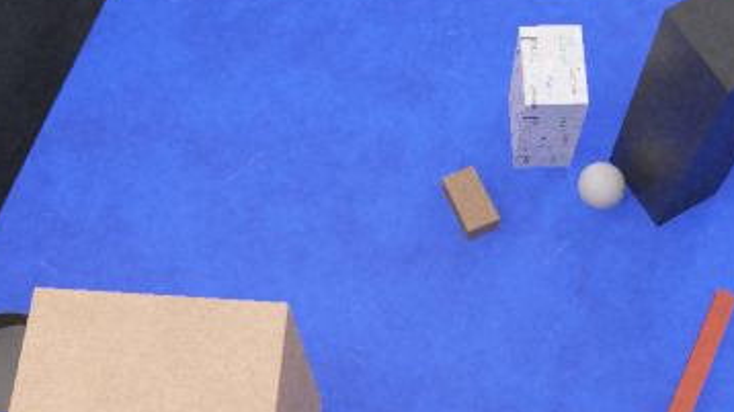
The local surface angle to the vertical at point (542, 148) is 0 deg.
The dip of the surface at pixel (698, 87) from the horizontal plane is 90 deg.
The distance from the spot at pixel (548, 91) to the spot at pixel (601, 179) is 10.0 cm.
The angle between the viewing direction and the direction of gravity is 23 deg.
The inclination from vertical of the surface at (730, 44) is 90 deg.
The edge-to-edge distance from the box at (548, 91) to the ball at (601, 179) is 1.6 cm.
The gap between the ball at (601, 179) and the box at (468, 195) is 7.2 cm.
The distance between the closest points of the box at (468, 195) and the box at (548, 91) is 3.7 cm.
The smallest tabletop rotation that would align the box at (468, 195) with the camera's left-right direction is 67 deg.
